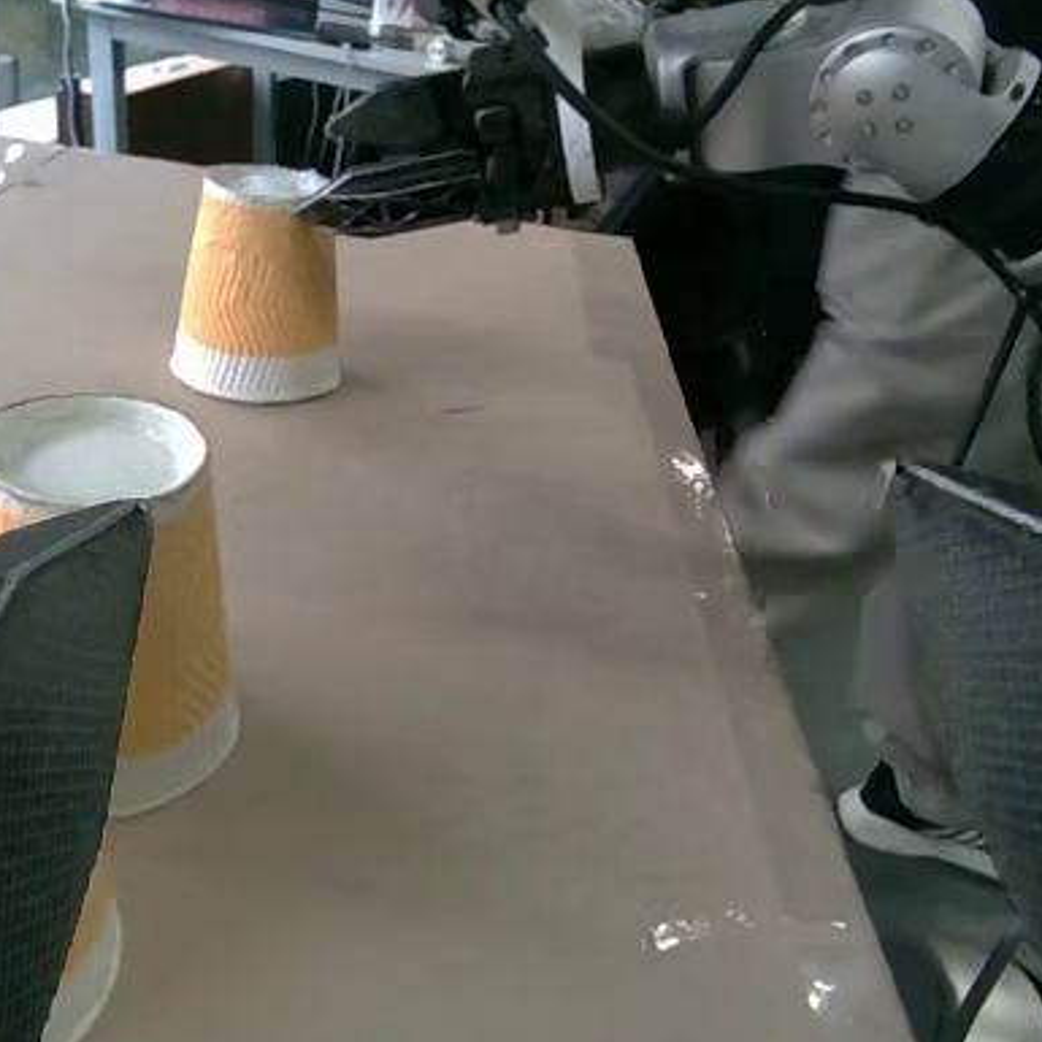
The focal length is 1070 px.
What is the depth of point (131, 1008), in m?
0.21
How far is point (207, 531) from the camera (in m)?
0.25
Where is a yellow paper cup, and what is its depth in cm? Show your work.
Position in the image: (261, 323)
Opposite edges: (255, 169), (255, 401)
Apparent span = 401 - 169 = 232 px
True span ≈ 9.6 cm
Distance from the camera = focal length * true span / apparent span = 1070 * 9.6 / 232 = 44.3 cm
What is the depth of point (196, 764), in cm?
26.6
